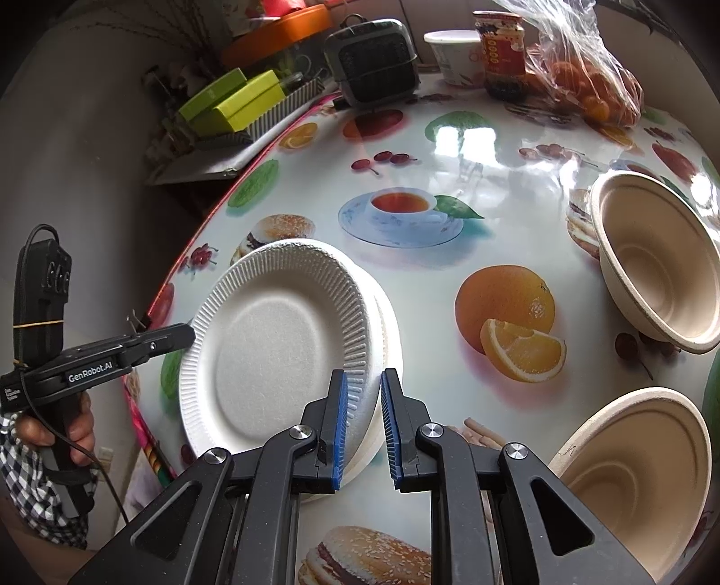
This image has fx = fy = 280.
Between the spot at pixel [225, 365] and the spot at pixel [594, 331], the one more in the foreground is the spot at pixel [594, 331].
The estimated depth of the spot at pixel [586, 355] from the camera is 4.8in.
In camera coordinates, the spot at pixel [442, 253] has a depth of 7.3in.
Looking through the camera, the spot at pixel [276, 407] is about 5.9in away.
